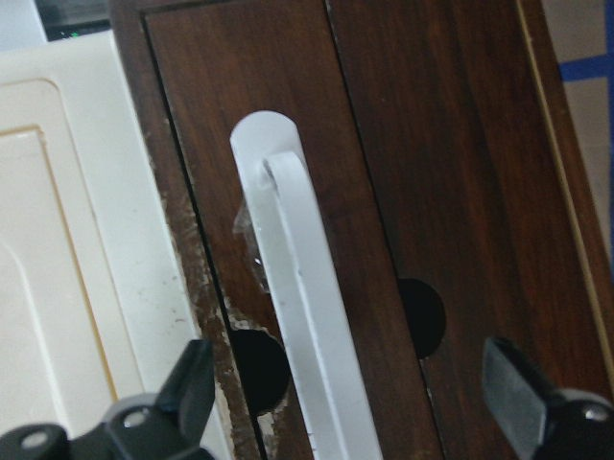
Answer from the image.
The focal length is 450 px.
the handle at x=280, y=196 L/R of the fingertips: left
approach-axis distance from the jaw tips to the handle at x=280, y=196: 1.4 cm
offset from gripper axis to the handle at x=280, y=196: 2.4 cm to the left and 4.8 cm up
